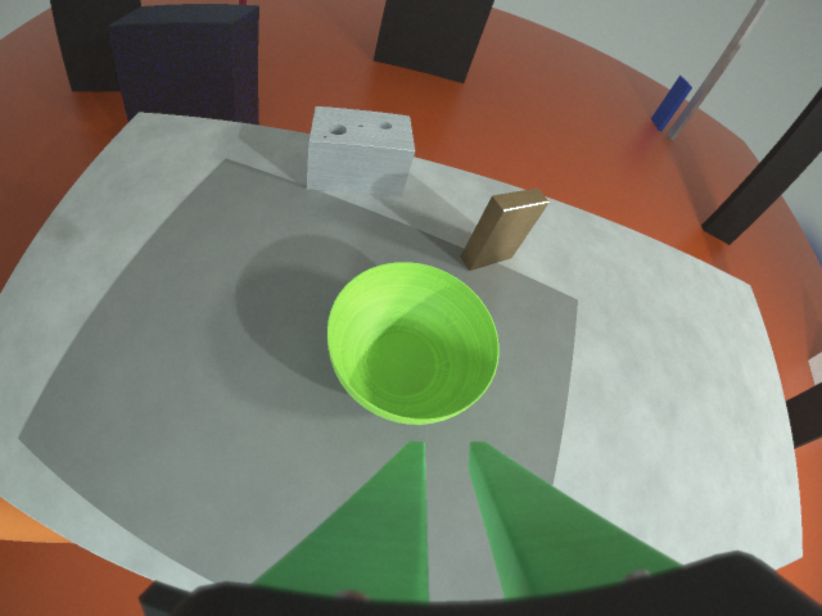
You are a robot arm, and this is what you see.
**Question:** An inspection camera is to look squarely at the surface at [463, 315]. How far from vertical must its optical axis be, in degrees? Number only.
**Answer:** 66

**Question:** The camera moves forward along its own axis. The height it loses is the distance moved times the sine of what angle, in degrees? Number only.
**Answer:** 57

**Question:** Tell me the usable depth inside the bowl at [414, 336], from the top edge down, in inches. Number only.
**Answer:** 2.5

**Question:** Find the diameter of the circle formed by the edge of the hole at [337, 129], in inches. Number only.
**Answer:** 0.9

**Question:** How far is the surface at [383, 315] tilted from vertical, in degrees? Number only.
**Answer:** 50

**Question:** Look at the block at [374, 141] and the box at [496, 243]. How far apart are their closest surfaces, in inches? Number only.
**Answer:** 4.6

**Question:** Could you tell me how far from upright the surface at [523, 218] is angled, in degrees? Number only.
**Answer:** 0

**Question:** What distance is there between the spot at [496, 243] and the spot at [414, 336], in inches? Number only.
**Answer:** 5.7

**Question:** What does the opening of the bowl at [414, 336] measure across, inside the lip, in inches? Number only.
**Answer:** 5.8

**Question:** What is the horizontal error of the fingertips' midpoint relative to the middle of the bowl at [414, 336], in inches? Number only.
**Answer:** 5.2

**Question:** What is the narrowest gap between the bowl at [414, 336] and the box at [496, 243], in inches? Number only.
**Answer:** 3.0

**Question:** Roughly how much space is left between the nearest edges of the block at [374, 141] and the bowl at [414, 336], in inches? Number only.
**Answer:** 6.4

